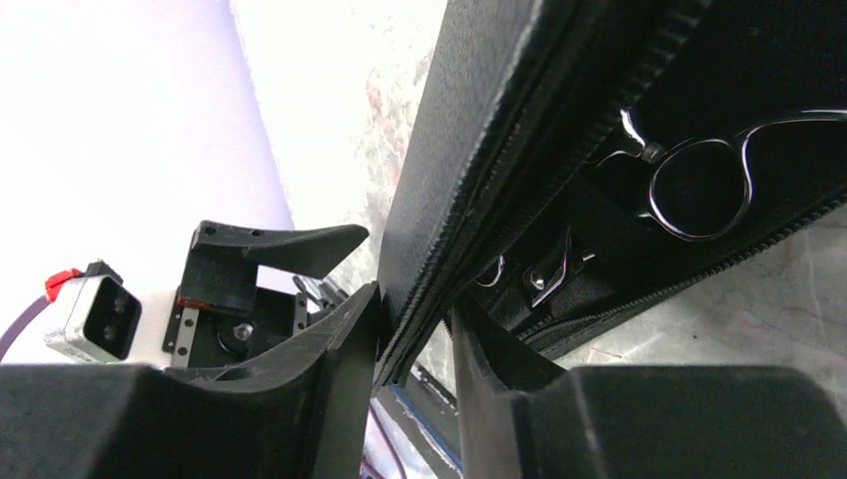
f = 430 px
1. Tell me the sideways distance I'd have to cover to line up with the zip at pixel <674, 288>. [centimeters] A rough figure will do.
7 to the right
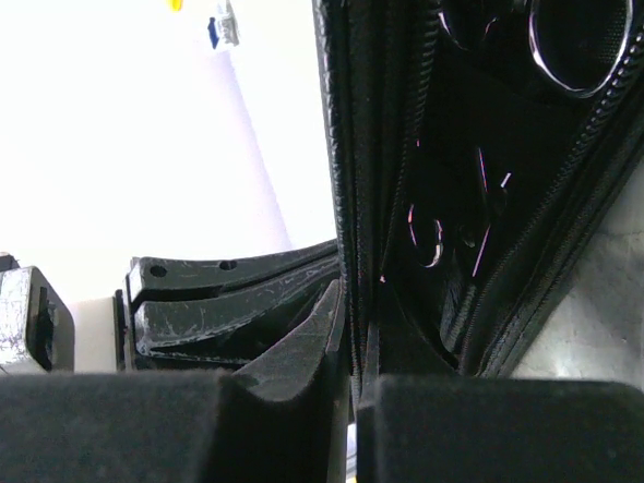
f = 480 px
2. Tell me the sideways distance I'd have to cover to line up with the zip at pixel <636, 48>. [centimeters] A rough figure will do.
5 to the right
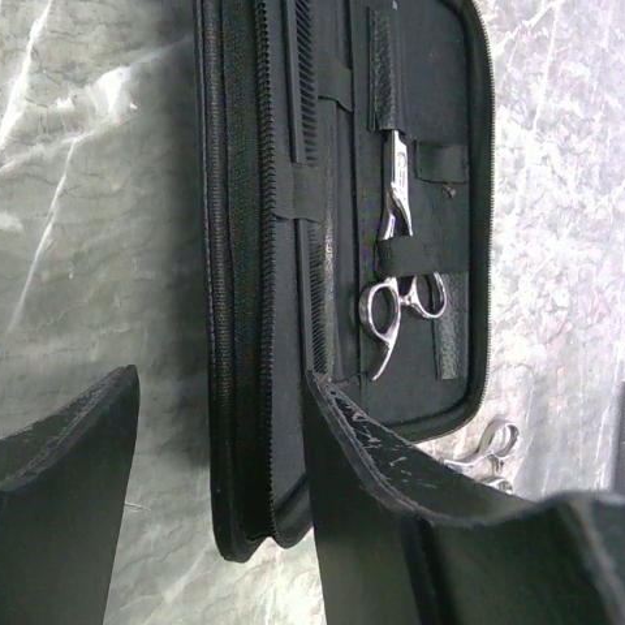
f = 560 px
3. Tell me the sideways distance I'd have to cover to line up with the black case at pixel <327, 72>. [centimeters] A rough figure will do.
4 to the right
